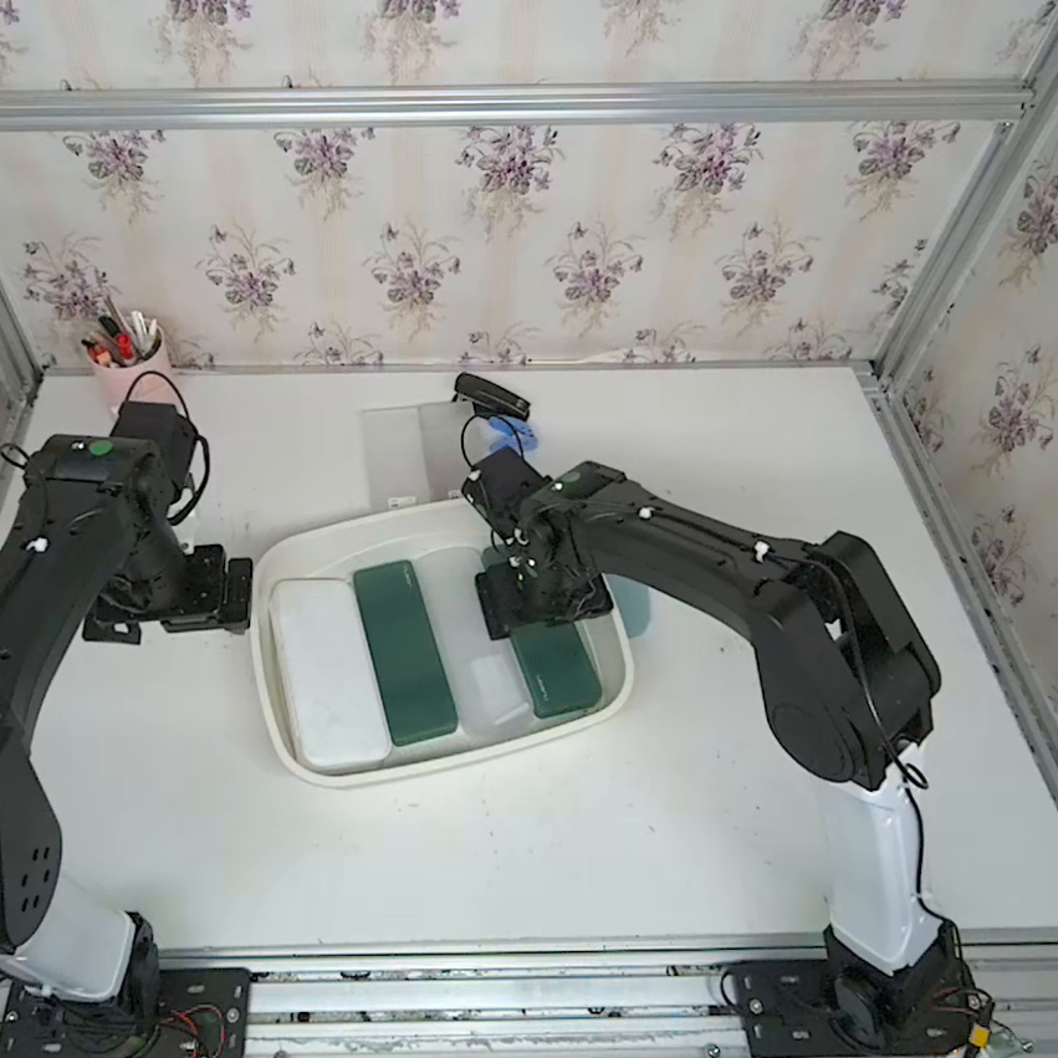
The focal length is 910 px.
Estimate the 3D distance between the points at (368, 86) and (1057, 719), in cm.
100.2
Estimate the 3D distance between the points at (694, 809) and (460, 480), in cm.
43.9
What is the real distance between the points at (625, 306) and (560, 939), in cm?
76.6
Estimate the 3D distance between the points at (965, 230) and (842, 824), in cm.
79.6
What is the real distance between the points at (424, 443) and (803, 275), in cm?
54.1
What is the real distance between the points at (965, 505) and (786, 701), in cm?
75.6
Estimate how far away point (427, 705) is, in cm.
90.3
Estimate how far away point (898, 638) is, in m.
0.554
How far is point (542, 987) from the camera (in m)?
0.766
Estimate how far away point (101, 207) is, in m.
1.075
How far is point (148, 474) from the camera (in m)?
0.603
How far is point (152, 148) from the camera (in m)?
1.021
